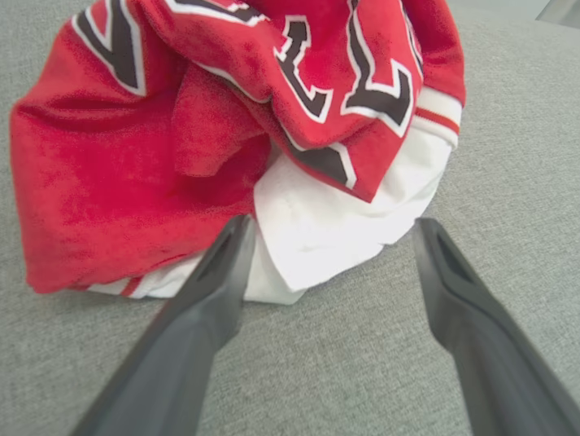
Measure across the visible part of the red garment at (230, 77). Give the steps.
Actual span ≈ 13.6 cm
Edges: (11, 149), (447, 7)
Apparent span = √((447 − 11)² + (149 − 7)²) = 459 px
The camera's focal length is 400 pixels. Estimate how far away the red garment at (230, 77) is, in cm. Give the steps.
Depth = focal length × actual span ÷ apparent span = 400 × 13.6 ÷ 459 = 11.9 cm
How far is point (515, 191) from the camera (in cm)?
24.9
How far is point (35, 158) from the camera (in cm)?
11.2
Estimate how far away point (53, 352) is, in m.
0.132
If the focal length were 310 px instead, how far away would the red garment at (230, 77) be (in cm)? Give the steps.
Depth = focal length × actual span ÷ apparent span = 310 × 13.6 ÷ 459 = 9.2 cm
